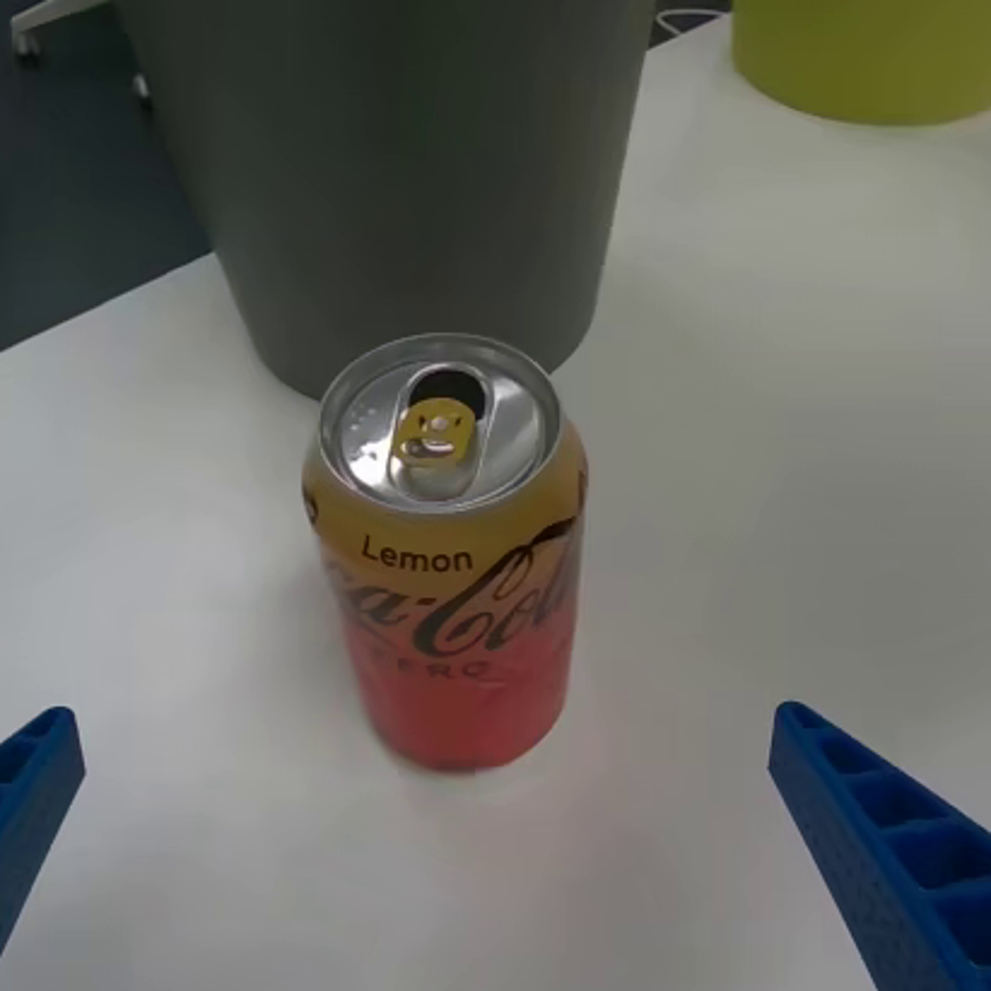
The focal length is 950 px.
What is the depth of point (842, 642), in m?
0.30
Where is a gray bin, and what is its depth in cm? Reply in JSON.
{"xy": [401, 32], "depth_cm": 24.7}
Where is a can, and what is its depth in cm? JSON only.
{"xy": [447, 514], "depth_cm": 19.1}
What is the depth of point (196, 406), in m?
0.39
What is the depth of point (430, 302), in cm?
32.9
